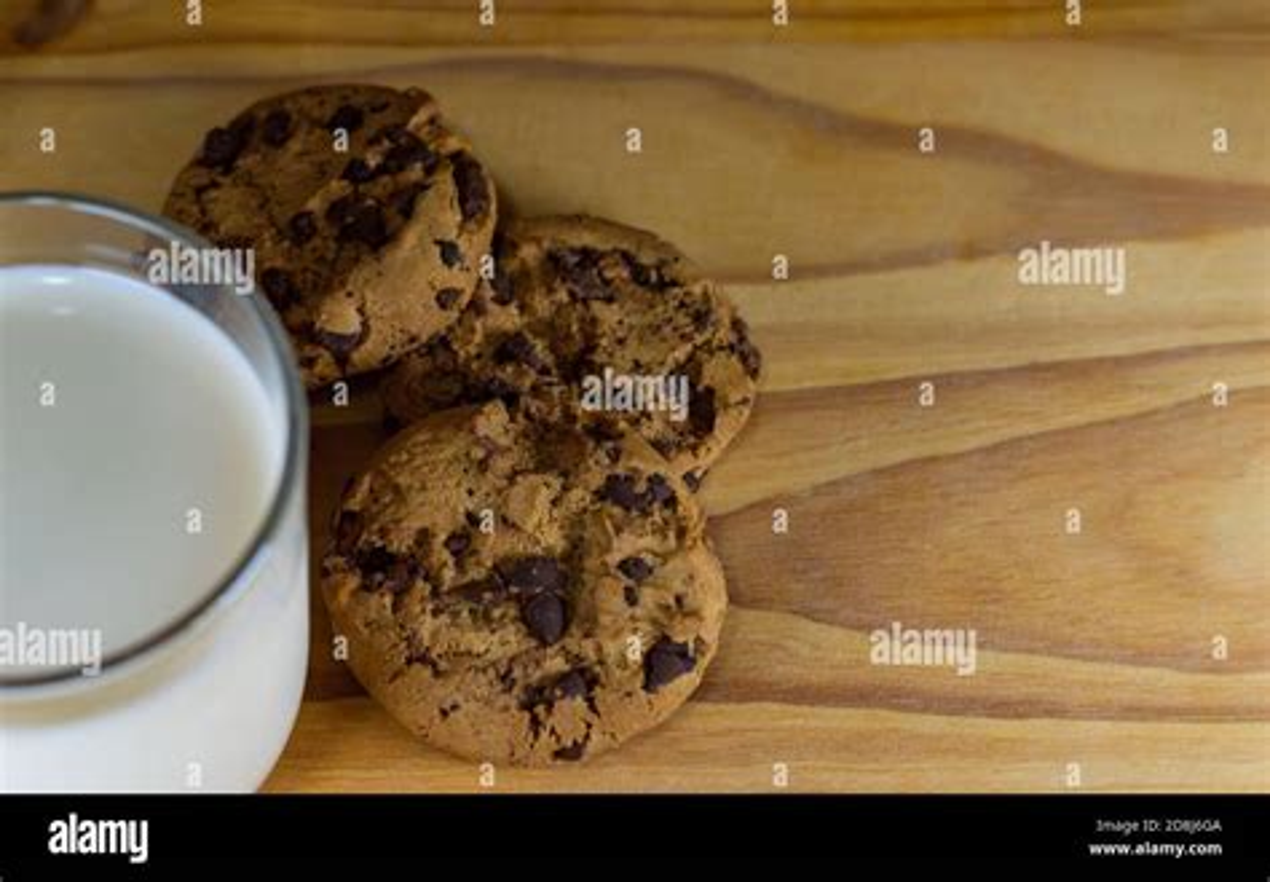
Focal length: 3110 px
Judge whether the chocolate chip cookie at (521, 585) lies more than 400 mm away from the camera. (yes/no)
Yes
I'd like the distance from the camera to pixel (513, 548). (Unit: mm) Answer in a sentence.
Its depth is about 513 mm.
distance camera pixel (1089, 290)
(Unit: mm) Tell me briefly.
Roughly 561 mm from the viewpoint.
I'm wondering how far pixel (856, 363) is from pixel (1056, 349). (Unit: mm) Tell me briefly.
approx 36 mm
From this vantage point, how far off is pixel (856, 363) (mm)? Answer in a sentence.
It's roughly 553 mm from the lens.
Give me the direct distance from pixel (513, 548) to the chocolate chip cookie at (521, 585). (Unit: mm) Tell me briefly.
7 mm or so.
What's the depth to pixel (1056, 349) (mm)? Answer in a sentence.
It's roughly 556 mm from the lens.
